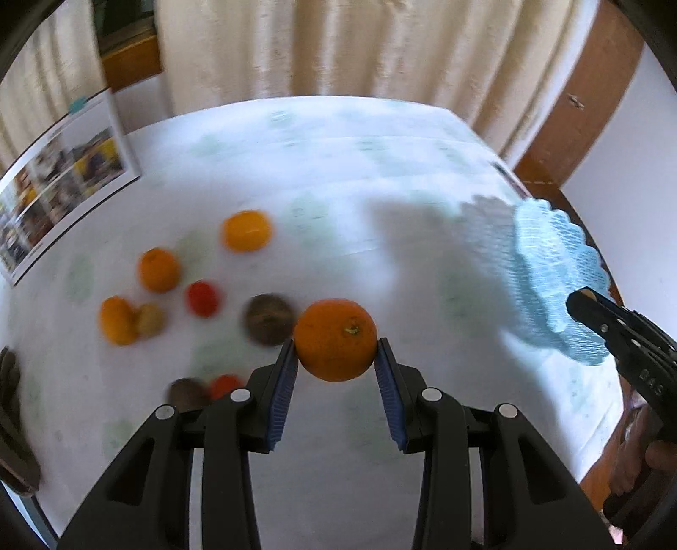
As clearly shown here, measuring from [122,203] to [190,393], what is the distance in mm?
260

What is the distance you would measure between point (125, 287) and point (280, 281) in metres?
0.158

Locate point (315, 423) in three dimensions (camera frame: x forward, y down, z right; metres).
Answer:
(0.165, 0.104, -0.015)

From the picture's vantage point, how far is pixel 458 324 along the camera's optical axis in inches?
8.45

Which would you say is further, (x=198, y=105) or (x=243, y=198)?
(x=198, y=105)

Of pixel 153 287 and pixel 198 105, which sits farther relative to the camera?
pixel 198 105

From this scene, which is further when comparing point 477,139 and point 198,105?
point 198,105

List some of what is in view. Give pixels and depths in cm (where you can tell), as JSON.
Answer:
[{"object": "brown fruit", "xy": [268, 323], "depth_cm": 17.4}, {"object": "picture booklet", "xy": [63, 178]}, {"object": "red fruit", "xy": [202, 298], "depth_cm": 17.8}]

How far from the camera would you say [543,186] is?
1478mm

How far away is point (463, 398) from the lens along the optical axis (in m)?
0.183

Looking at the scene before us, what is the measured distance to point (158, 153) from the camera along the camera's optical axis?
0.280m

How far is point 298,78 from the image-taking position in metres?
0.504

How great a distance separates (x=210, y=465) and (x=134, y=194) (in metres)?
0.335

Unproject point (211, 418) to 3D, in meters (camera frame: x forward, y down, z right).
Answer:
(0.064, 0.042, -0.038)

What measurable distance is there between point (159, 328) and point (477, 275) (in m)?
0.303

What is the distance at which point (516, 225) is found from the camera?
8.30 inches

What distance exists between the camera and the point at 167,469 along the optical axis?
4.2cm

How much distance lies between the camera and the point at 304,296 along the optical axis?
211 millimetres
